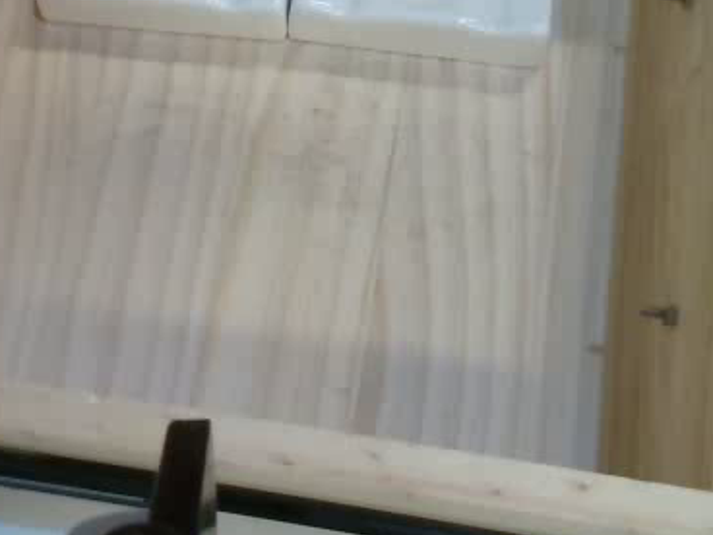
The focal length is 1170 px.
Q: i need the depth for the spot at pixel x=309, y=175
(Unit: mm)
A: 472
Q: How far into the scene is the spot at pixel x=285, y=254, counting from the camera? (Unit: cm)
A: 46.1
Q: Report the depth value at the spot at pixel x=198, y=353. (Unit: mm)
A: 447
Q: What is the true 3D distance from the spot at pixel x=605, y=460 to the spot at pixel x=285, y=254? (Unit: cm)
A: 14.1
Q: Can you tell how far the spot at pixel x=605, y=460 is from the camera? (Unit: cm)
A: 44.1
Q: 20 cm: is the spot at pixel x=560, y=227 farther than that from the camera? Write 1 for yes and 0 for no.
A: 1
